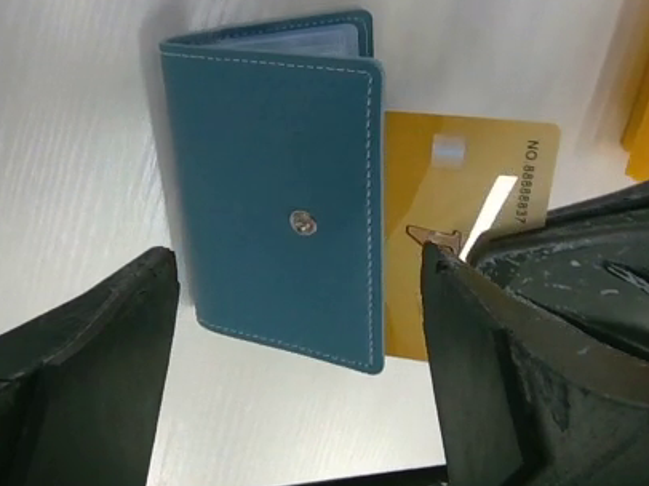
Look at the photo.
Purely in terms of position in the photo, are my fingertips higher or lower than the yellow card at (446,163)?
The fingertips are lower in the photo.
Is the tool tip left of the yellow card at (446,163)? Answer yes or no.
Yes.
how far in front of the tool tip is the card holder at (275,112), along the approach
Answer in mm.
Estimated 49 mm.
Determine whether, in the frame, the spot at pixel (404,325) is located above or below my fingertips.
The spot at pixel (404,325) appears below the fingertips in the frame.
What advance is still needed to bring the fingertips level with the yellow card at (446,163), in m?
Something like 0.031 m.
